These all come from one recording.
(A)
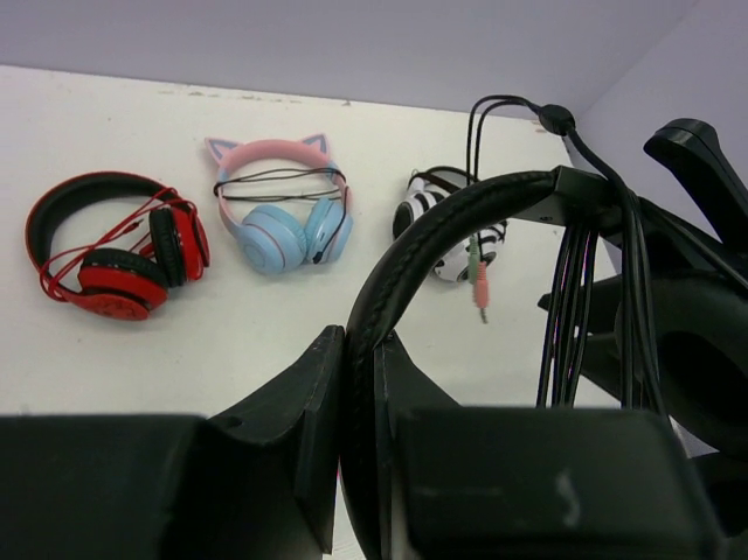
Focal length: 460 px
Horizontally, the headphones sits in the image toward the left.
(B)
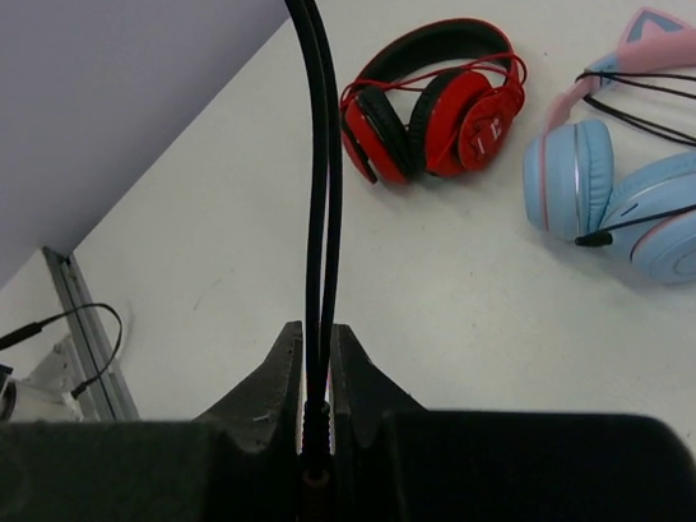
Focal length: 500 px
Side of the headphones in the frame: right.
